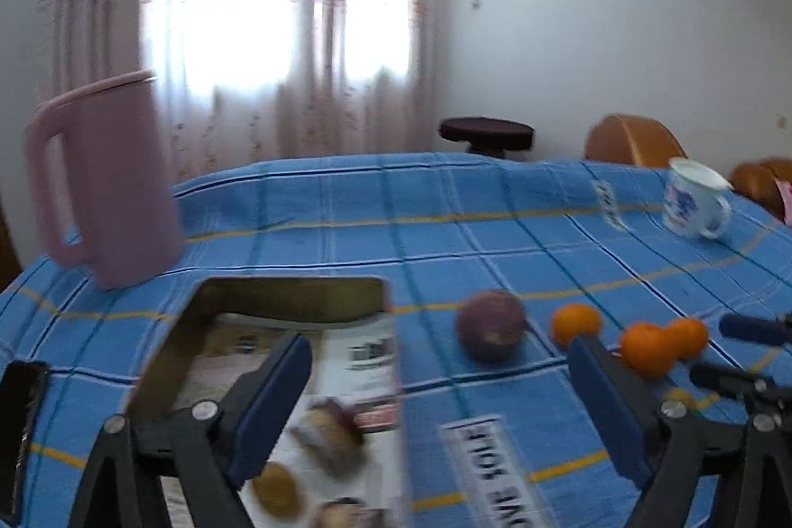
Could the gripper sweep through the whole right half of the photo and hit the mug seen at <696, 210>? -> yes
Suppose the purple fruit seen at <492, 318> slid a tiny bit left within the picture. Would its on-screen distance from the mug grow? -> yes
